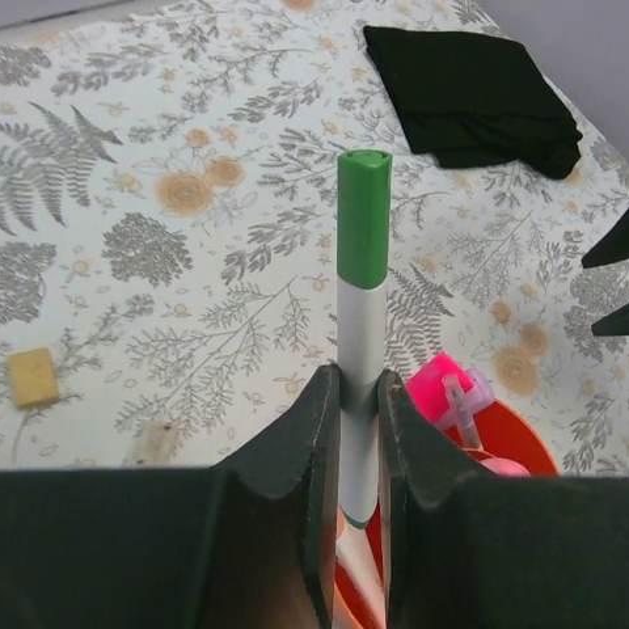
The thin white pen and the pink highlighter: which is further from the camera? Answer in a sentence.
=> Measured from the camera, the farther of the thin white pen and the pink highlighter is the pink highlighter.
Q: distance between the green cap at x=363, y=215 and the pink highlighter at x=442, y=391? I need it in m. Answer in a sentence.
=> From the green cap to the pink highlighter it is 0.173 m.
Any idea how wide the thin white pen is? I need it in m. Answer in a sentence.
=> The thin white pen is approximately 0.013 m in width.
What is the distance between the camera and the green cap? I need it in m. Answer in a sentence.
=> From the viewpoint of this photo, the green cap is 0.119 m away.
